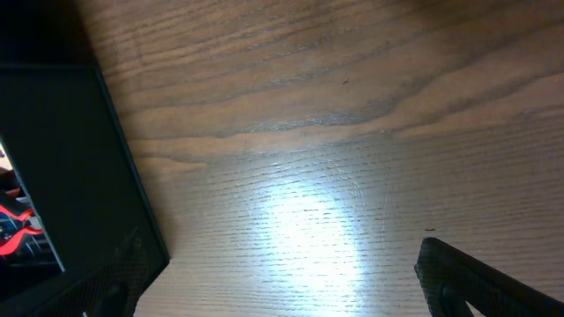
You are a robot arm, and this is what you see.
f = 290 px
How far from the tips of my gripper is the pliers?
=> Close to 26.7 cm.
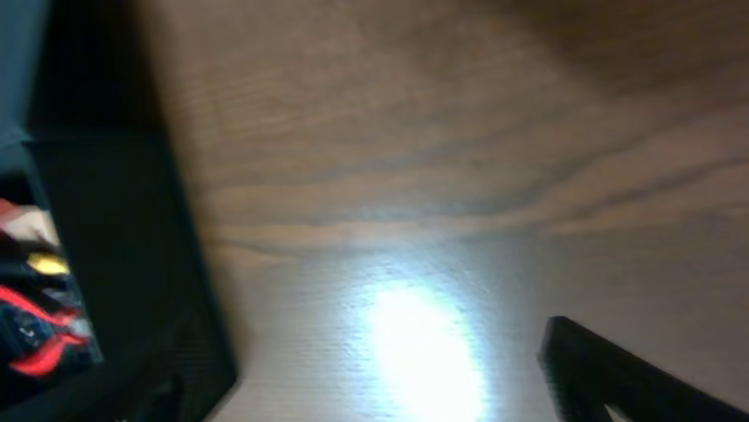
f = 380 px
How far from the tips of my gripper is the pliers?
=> Close to 32.4 cm.
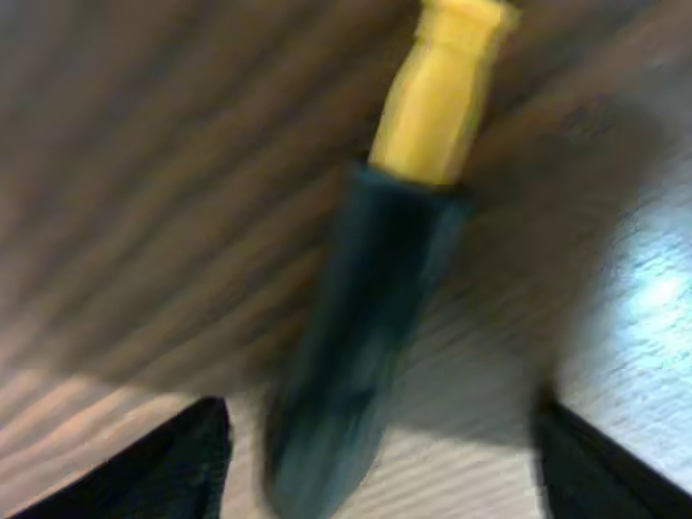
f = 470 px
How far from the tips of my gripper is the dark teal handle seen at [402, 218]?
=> Close to 4.7 cm.
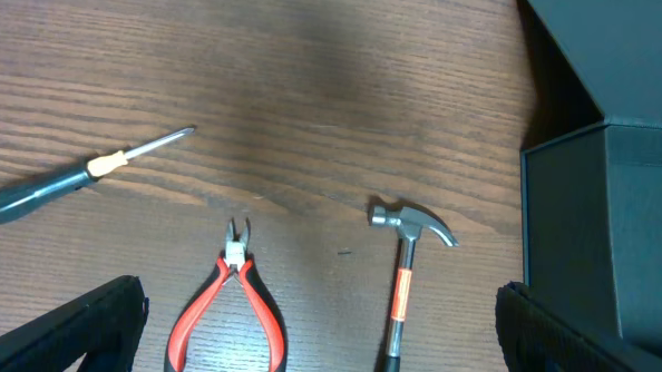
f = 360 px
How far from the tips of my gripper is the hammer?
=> Close to 18.2 cm.
